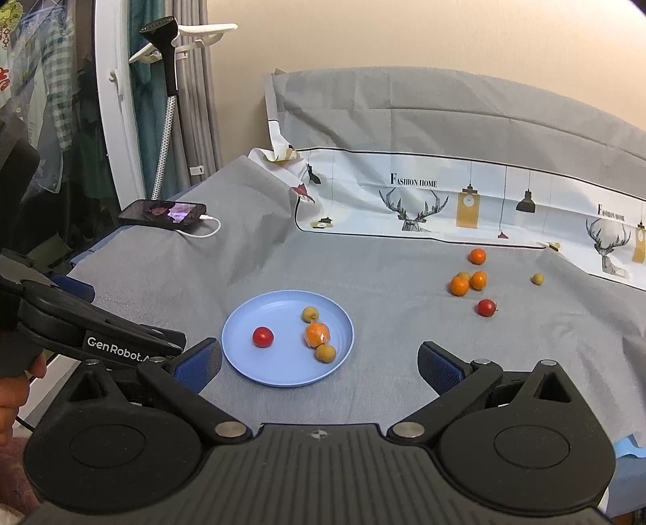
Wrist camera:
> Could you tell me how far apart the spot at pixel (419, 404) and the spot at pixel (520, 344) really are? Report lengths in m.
Looks like 0.227 metres.
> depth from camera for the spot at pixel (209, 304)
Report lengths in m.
0.453 metres.
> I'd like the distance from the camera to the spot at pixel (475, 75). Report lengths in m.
The camera is 0.601 metres from the spot at pixel (475, 75).
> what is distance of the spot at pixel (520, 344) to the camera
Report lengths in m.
About 0.427 metres.
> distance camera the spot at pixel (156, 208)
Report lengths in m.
I'd estimate 0.477 metres.
